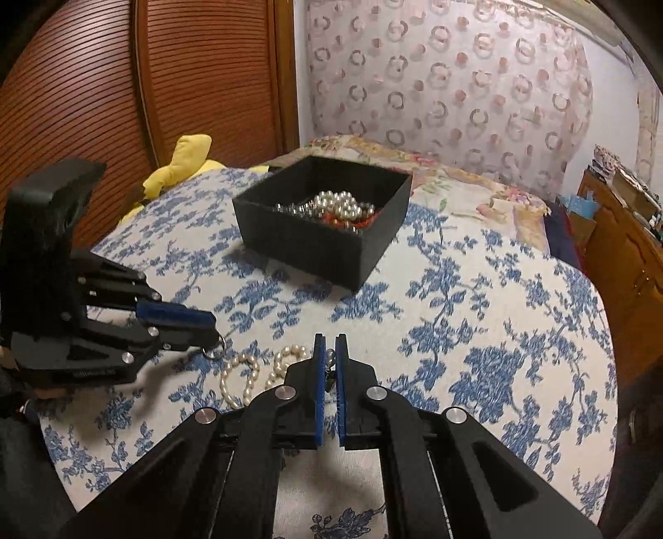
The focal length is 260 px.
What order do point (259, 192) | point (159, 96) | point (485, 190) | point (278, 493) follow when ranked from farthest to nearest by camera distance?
point (485, 190), point (159, 96), point (259, 192), point (278, 493)

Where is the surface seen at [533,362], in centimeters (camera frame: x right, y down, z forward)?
(16.0, 6.5, 14.5)

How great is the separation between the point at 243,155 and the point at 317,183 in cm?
99.8

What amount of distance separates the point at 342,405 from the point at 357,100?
2240 millimetres

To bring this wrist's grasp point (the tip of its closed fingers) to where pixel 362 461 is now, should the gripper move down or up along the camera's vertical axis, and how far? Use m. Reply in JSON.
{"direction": "down", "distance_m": 0.065}

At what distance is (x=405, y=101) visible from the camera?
1554mm

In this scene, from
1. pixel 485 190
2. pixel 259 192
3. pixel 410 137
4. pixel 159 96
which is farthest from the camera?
pixel 410 137

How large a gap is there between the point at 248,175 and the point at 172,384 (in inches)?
13.63

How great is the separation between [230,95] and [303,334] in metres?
1.147

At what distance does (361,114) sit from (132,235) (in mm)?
2067

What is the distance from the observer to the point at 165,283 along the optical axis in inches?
8.58

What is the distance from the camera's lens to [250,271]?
22.5cm

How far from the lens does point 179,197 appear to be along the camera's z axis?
0.360m

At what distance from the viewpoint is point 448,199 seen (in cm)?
91.5

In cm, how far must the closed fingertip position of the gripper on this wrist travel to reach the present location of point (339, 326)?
5.3

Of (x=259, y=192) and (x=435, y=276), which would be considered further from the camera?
(x=259, y=192)

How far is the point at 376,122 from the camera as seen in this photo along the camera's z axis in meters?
1.782

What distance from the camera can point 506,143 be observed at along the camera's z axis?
4.450ft

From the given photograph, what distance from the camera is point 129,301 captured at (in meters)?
0.141

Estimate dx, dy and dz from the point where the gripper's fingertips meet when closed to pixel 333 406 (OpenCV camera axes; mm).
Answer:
(1, 40, 12)

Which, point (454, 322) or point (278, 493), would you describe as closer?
point (278, 493)

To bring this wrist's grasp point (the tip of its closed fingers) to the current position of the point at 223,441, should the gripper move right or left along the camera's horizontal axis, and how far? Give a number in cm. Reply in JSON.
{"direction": "left", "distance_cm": 3.4}

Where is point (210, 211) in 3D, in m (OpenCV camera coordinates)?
(-0.161, -0.092, 0.311)

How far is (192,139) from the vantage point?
21.46 inches

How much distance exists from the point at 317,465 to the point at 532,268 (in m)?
0.278

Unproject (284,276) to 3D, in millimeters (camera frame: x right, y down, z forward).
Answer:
(-40, -2, 219)

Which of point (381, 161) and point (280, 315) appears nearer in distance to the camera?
point (280, 315)
